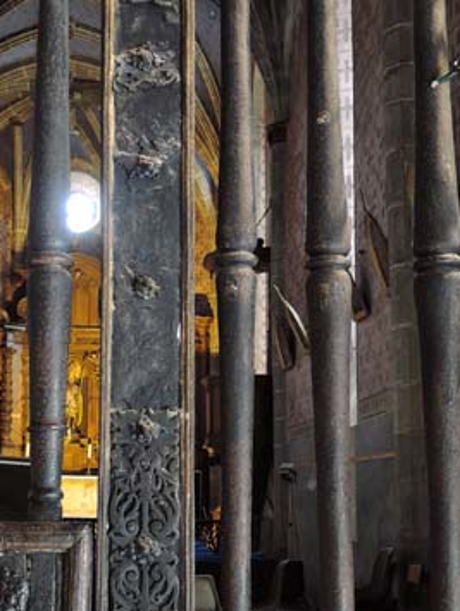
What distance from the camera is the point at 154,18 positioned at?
59.6 inches

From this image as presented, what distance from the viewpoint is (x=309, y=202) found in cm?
153

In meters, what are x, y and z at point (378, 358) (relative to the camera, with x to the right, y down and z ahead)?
(1.32, 0.49, 9.00)

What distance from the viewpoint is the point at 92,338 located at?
26673 millimetres

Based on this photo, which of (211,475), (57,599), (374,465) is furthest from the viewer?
(211,475)

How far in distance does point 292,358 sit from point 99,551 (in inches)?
433

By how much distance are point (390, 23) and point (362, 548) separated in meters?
4.71

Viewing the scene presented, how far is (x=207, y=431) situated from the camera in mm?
17022

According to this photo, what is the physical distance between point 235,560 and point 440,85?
76 centimetres

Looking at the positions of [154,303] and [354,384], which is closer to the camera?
[154,303]

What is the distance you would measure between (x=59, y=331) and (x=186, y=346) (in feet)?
0.62

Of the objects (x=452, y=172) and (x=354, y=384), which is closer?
(x=452, y=172)

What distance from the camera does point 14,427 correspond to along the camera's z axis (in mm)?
25250

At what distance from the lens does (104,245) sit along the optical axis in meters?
1.42

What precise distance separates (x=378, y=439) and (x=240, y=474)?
765cm

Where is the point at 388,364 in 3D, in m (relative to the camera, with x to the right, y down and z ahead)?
(1.35, 0.51, 8.60)

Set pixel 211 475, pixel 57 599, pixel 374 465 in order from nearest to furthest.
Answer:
pixel 57 599 < pixel 374 465 < pixel 211 475

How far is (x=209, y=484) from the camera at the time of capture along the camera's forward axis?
53.7 feet

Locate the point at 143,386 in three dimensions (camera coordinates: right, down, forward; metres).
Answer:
(-0.12, 0.12, 1.40)

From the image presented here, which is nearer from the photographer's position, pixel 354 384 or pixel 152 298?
pixel 152 298

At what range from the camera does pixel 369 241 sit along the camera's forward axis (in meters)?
9.06

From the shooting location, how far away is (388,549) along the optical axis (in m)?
8.04

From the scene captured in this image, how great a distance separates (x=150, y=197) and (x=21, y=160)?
25.1m
